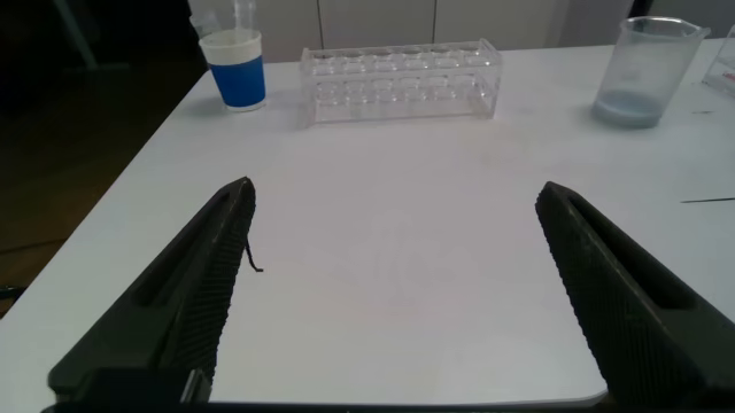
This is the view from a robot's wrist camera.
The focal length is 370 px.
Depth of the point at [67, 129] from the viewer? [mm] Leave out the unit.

2152

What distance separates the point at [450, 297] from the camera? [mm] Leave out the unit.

267

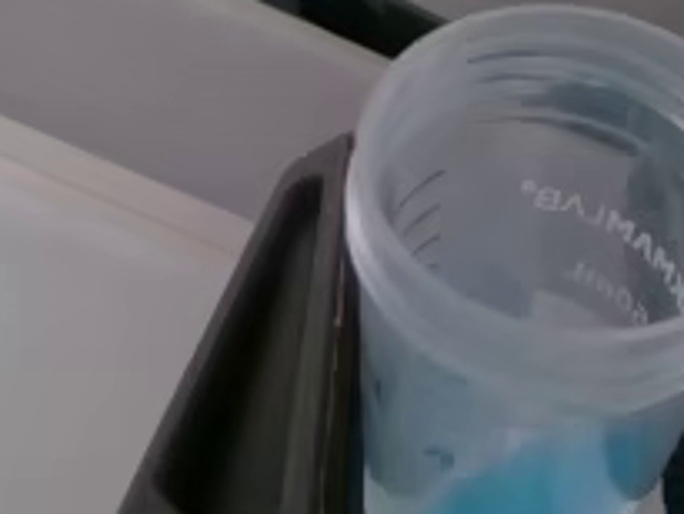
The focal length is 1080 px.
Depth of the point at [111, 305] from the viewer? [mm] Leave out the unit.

847

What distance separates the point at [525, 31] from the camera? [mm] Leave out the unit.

100

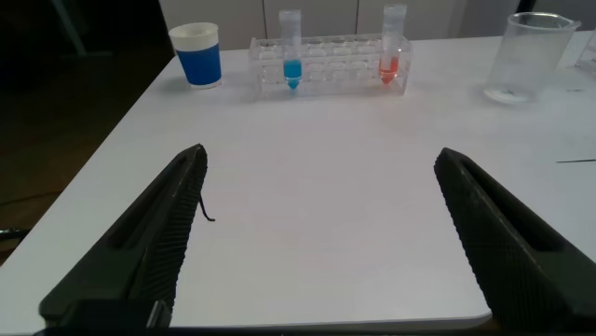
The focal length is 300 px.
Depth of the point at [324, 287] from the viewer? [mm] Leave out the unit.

237

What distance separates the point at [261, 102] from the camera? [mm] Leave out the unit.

471

